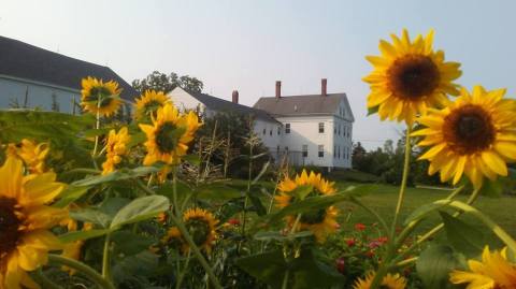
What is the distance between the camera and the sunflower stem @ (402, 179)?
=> ~1.46 m
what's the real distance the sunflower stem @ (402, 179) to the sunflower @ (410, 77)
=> ~0.19 m
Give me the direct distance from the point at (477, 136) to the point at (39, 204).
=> ~0.81 m
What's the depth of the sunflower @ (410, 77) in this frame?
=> ~1.48 m
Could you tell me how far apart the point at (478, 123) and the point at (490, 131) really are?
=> ~0.03 m
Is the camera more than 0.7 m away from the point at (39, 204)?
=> yes
